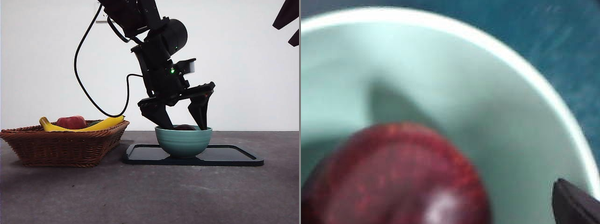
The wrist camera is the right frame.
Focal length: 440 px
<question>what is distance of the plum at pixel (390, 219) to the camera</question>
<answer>Roughly 11.0 cm.</answer>
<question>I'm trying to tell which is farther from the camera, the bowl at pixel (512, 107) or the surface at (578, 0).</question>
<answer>The surface at (578, 0) is deeper.</answer>
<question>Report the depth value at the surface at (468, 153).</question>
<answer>Roughly 17.3 cm.</answer>
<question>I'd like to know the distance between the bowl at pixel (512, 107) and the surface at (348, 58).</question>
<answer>It comes to 5.7 cm.</answer>
